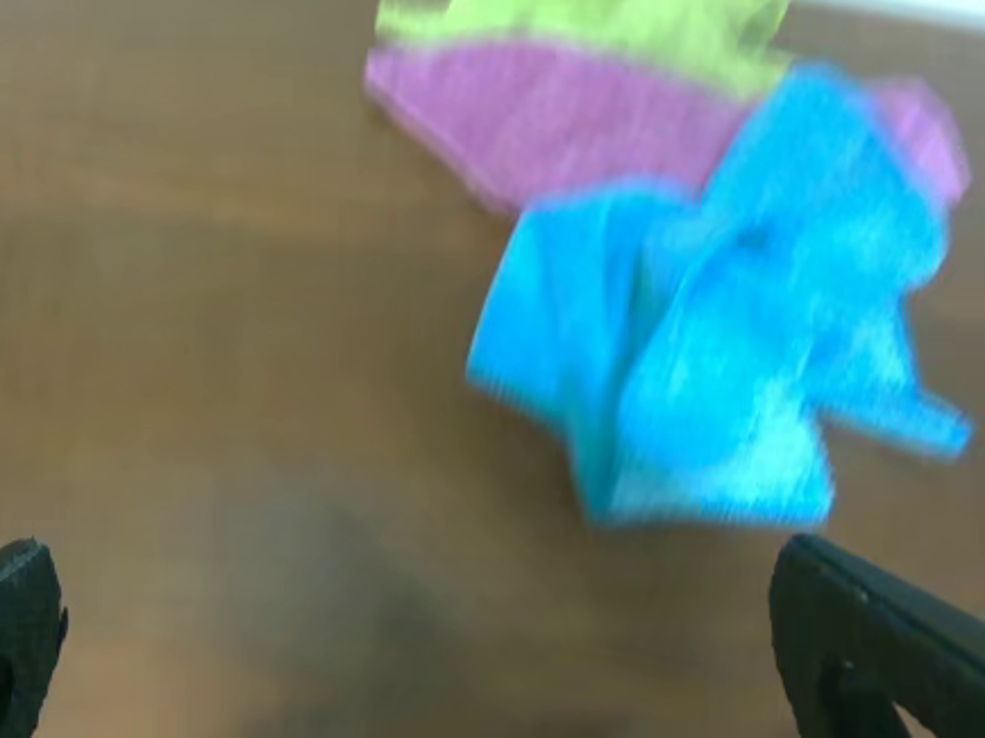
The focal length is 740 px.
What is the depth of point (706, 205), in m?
0.275
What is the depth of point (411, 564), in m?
0.229
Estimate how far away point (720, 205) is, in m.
0.274
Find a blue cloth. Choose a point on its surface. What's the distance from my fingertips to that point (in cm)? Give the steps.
Where the fingertips would meet: at (402, 596), depth ≈ 9.5 cm
Blue cloth: at (691, 321), depth ≈ 23.5 cm
Forward = object depth − fingertip depth = 23.5 − 9.5 = 14.0 cm
Right of the fingertips ≈ 9.2 cm
Down from the fingertips ≈ -3.6 cm
Distance = √(forward² + right² + down²) = √(14.0² + 9.2² + (-3.6)²) = 17.1 cm
